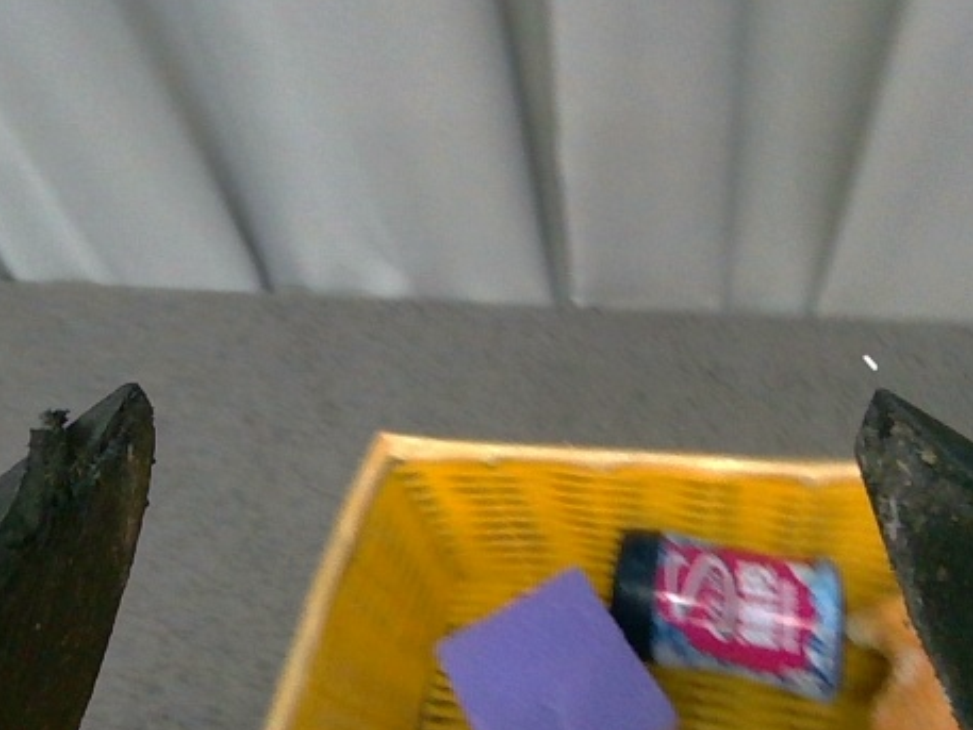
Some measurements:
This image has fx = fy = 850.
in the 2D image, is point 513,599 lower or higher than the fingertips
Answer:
lower
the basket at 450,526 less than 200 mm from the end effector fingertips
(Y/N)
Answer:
N
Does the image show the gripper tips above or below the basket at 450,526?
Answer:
above
